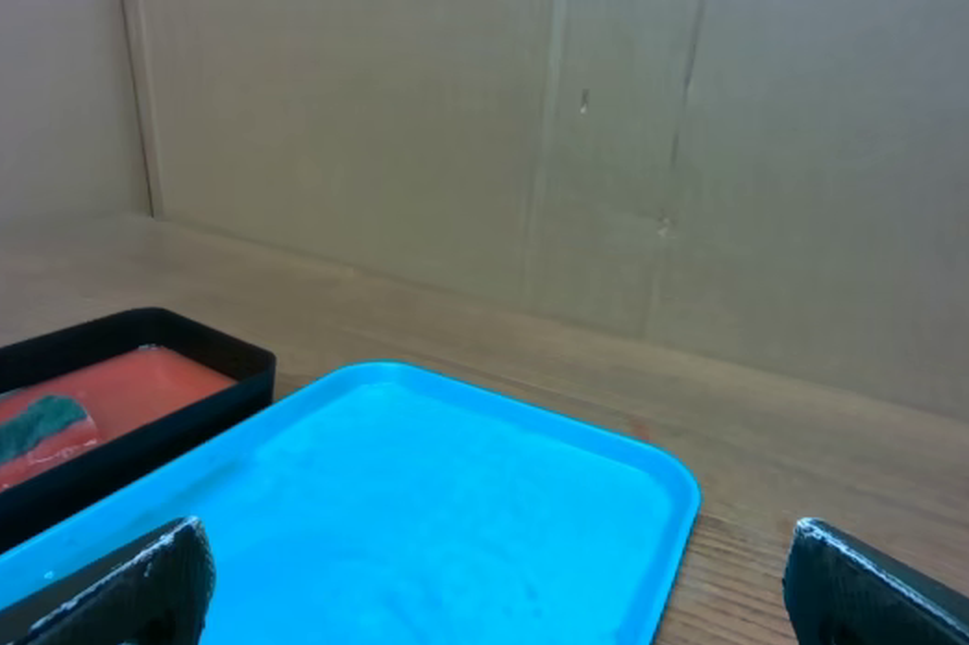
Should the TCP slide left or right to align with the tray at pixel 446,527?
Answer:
left
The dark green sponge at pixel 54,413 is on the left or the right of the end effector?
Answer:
left
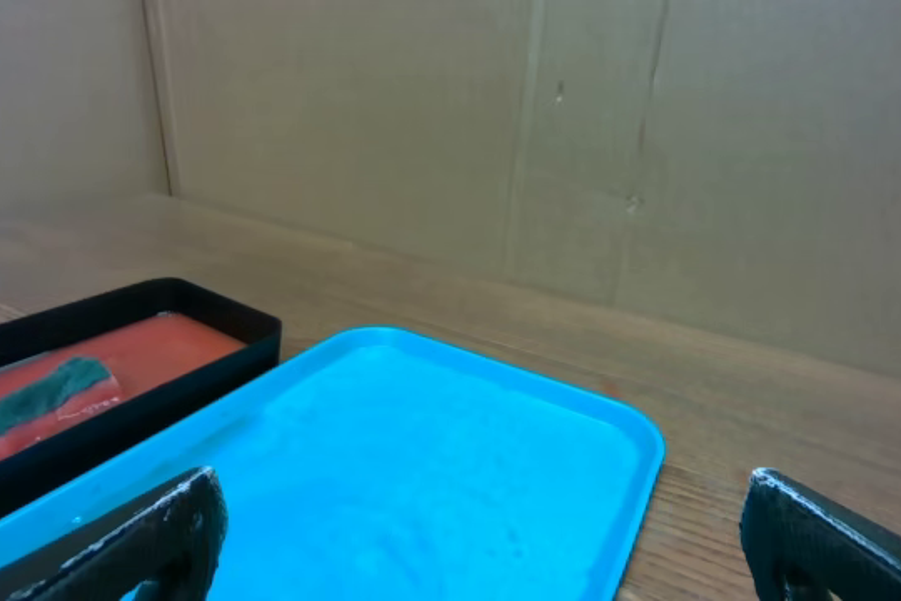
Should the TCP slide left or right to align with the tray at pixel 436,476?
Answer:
left
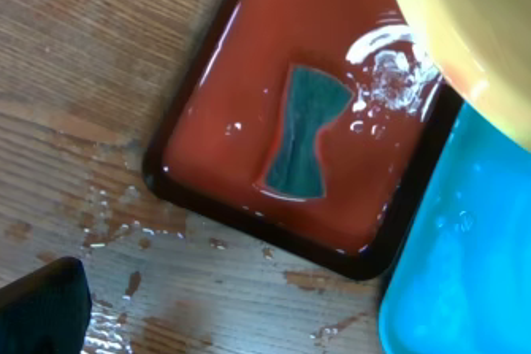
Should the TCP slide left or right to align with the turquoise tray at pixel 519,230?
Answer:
right
